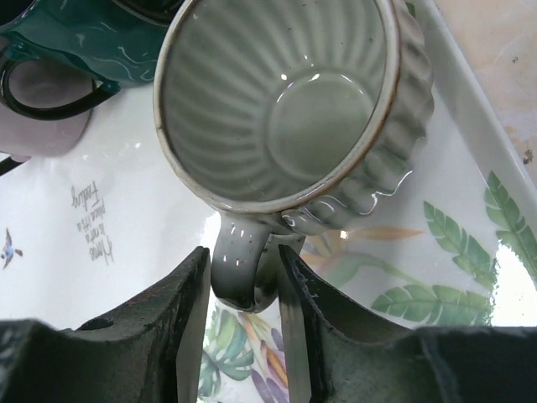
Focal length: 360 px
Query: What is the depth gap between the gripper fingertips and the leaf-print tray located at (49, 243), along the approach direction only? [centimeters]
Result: Still 7.4 cm.
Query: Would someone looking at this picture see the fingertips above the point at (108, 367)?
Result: Yes.
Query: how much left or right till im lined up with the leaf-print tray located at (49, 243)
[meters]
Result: 0.150 m left, roughly.
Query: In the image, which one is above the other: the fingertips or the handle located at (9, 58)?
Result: In the image, the handle located at (9, 58) is above the fingertips.
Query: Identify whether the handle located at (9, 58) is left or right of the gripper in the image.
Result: It's left for the handle located at (9, 58).
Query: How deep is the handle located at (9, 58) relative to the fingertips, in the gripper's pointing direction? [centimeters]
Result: Roughly 9.3 cm ahead of the tips.
